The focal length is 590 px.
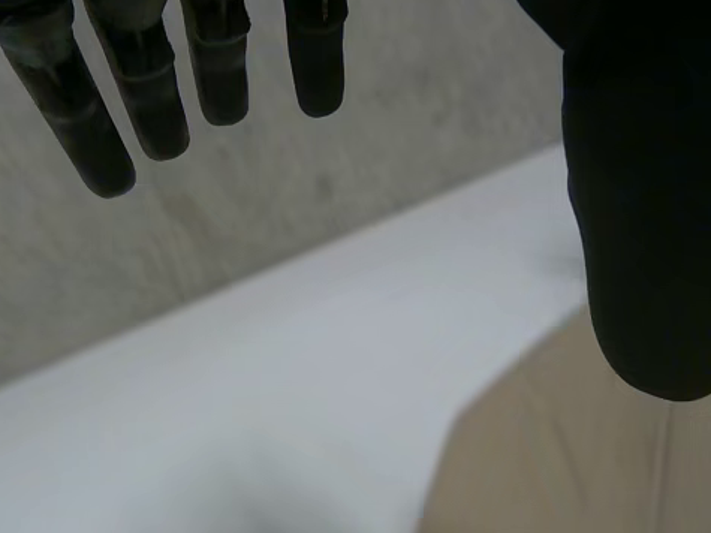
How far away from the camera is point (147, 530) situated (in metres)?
0.312

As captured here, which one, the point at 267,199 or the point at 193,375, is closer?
the point at 193,375

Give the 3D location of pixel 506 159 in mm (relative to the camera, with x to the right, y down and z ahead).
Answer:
(228, -161, 914)

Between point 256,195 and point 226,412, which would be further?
point 256,195

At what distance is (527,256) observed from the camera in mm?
561

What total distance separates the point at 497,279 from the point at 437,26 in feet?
1.448

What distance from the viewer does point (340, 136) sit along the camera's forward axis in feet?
2.507

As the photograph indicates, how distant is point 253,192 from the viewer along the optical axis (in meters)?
0.714

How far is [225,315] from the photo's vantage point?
2.014ft

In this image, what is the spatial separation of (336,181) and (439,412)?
46.1 centimetres

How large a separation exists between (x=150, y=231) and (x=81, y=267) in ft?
0.274

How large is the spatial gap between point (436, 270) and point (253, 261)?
0.822 ft

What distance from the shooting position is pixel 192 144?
66.9 cm

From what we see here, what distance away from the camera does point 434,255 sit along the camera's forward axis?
0.622 metres

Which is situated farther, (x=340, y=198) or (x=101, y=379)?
(x=340, y=198)

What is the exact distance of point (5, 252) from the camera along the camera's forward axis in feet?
1.920

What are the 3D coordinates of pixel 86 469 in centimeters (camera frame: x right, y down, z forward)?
(-18.7, 14.0, 38.9)

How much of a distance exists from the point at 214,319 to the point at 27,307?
19.9cm

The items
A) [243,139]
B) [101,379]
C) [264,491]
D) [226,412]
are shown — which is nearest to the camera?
[264,491]

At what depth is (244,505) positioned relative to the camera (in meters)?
0.315

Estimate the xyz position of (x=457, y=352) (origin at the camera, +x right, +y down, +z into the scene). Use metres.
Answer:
(0.073, 0.062, 0.425)

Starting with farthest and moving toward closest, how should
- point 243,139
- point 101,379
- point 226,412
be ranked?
point 243,139 > point 101,379 > point 226,412

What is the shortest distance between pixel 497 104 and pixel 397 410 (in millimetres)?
640
